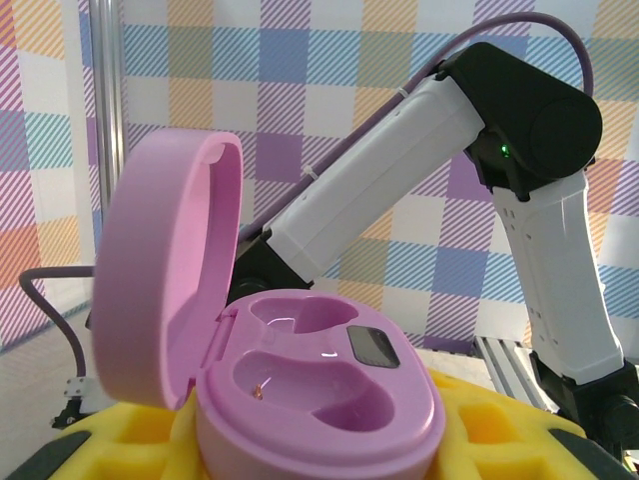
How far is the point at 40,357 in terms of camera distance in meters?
0.56

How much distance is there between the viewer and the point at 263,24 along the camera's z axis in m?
0.68

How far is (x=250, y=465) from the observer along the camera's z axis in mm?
49

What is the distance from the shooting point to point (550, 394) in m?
0.40

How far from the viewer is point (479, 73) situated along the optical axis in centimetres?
25.9

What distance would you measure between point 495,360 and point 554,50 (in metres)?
0.50

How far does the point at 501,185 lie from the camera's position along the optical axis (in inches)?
12.91

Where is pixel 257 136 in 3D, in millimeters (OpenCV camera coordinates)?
(-105, -194, 727)

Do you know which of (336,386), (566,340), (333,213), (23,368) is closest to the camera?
(336,386)

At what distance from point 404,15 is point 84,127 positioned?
601 millimetres

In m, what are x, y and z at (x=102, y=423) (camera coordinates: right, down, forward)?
(-0.035, 0.030, 0.063)

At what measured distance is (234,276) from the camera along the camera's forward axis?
0.29m

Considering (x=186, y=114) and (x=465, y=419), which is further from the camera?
(x=186, y=114)

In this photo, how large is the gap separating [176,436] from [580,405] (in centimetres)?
41.7

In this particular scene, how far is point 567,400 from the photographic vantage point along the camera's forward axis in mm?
371

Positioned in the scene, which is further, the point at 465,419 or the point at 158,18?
the point at 158,18

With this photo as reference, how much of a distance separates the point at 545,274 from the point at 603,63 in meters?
0.48

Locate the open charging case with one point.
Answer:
[319,390]
